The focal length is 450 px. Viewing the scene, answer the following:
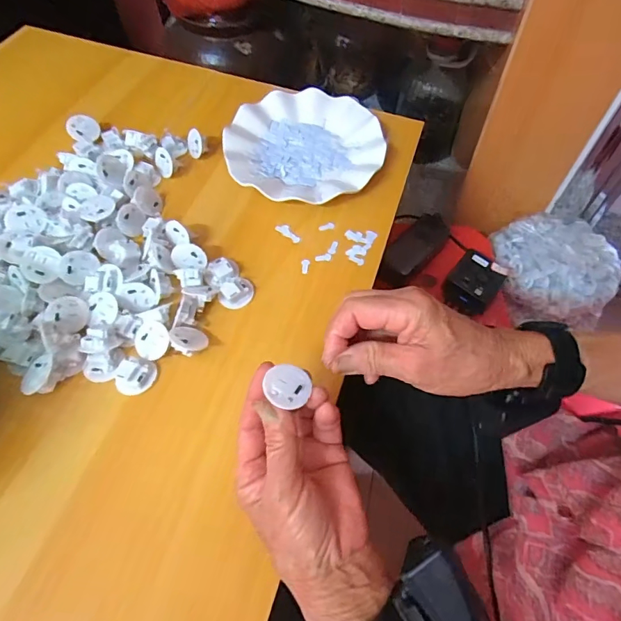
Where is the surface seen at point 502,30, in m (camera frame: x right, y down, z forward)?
(0.275, -0.402, 0.584)

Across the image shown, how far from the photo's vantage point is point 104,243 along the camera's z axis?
0.45m

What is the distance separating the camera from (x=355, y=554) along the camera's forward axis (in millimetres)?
296

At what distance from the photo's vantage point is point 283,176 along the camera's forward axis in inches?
20.10

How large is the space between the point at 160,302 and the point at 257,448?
0.18m

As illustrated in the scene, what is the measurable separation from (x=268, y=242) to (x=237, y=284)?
6.7cm

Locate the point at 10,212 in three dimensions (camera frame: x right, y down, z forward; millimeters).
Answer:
(-283, -96, 459)

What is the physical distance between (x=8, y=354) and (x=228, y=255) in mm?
199

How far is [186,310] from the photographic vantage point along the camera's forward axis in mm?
414

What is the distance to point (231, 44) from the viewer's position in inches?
39.47

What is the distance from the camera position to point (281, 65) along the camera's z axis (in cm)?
110.4

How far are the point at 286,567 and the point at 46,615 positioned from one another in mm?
168

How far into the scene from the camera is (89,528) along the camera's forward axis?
36.4 cm

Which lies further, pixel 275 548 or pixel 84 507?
pixel 84 507

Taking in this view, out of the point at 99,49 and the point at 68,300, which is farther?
the point at 99,49

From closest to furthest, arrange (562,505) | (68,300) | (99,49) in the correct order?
(562,505) → (68,300) → (99,49)

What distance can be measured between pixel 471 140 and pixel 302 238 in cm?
77.8

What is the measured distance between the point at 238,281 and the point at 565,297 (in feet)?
1.99

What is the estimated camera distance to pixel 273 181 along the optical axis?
19.82 inches

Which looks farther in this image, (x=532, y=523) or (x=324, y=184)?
(x=324, y=184)

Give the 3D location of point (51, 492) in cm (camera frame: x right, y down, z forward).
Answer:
(-19.1, 13.4, 37.5)

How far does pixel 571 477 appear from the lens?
1.177ft

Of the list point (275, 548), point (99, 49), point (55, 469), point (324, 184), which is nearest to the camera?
point (275, 548)
